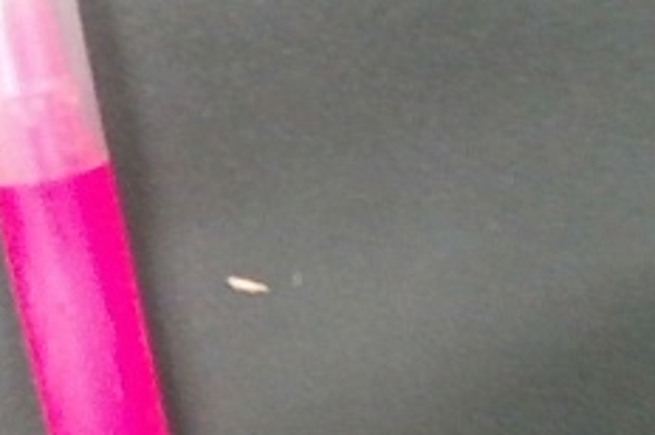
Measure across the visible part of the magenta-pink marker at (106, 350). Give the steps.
True size ≈ 1.6 cm
Edges: (30, 368), (151, 340)
Size in pixels = √((151 - 30)² + (368 - 340)²) = 124 px
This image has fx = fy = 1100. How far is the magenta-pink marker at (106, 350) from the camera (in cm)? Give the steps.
Depth = focal length · true size / size in pixels = 1100 · 1.6 / 124 = 14.2 cm
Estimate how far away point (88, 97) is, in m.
0.138
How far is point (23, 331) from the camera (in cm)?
15.3
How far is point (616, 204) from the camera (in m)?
0.151
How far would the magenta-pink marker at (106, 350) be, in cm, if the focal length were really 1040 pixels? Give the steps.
Depth = focal length · true size / size in pixels = 1040 · 1.6 / 124 = 13.4 cm
